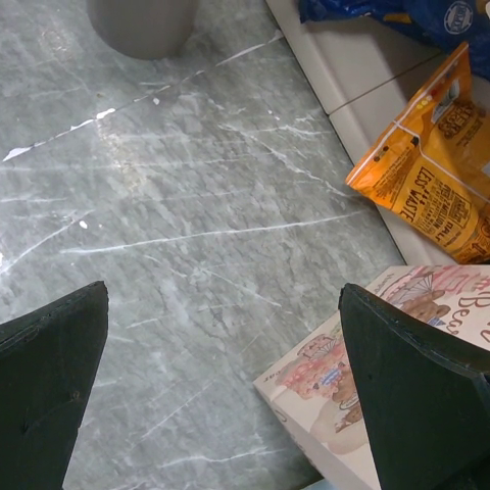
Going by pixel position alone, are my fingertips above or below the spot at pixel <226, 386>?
above

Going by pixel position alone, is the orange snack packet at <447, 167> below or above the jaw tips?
above

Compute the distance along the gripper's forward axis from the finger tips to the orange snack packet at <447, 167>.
25.4 cm

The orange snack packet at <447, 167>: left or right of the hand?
right

